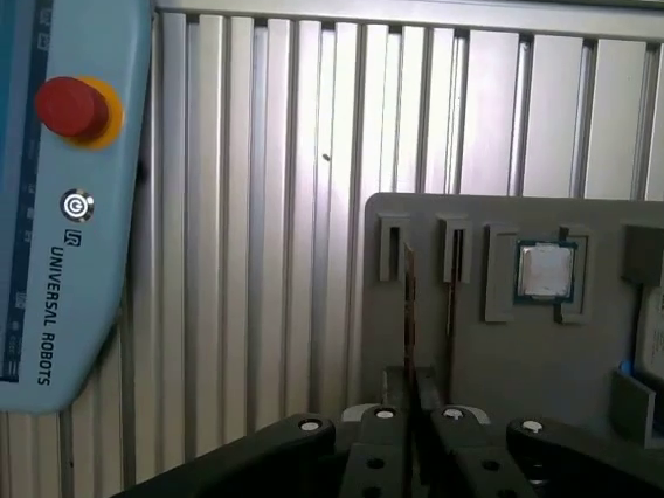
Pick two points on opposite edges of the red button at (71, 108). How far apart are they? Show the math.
Physical span ≈ 2.8 cm
Edges: (59, 135), (84, 83)
Span in the image = √((84 - 59)² + (135 - 83)²) = 58 px
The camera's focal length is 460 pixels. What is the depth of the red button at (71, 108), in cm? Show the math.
Distance from the camera = focal length · physical span / span in the image = 460 · 2.8 / 58 = 22.2 cm
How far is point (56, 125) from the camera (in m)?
0.22
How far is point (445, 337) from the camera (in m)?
0.29
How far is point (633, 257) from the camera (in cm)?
27.5
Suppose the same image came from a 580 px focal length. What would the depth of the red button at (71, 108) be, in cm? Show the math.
Distance from the camera = focal length · physical span / span in the image = 580 · 2.8 / 58 = 28.0 cm
